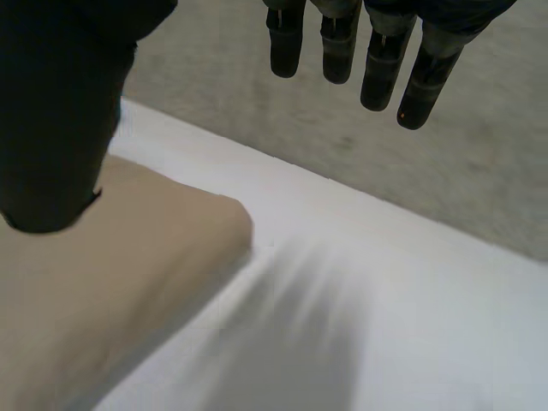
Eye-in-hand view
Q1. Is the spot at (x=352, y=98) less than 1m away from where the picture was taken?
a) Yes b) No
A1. a) Yes

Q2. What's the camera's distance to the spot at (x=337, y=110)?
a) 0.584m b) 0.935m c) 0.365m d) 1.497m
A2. a) 0.584m

